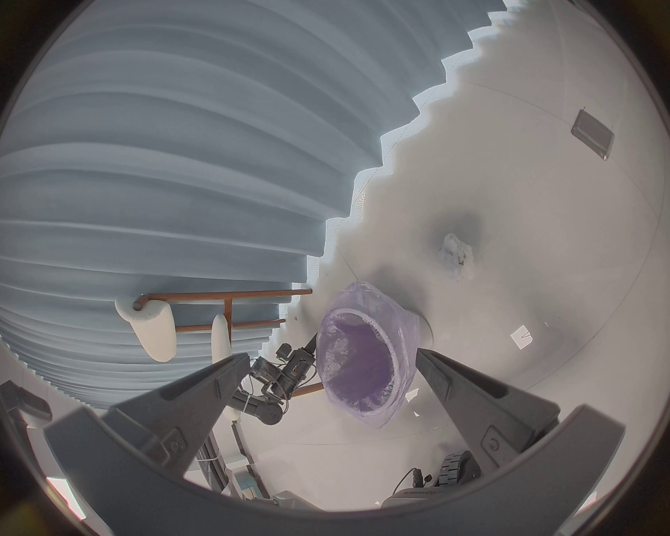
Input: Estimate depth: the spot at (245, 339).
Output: About 40.9 inches
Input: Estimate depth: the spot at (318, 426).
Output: About 31.0 inches
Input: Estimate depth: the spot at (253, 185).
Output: About 18.0 inches
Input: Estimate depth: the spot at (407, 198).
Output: About 21.6 inches
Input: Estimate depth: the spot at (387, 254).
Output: About 23.6 inches
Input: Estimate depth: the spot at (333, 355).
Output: About 16.1 inches
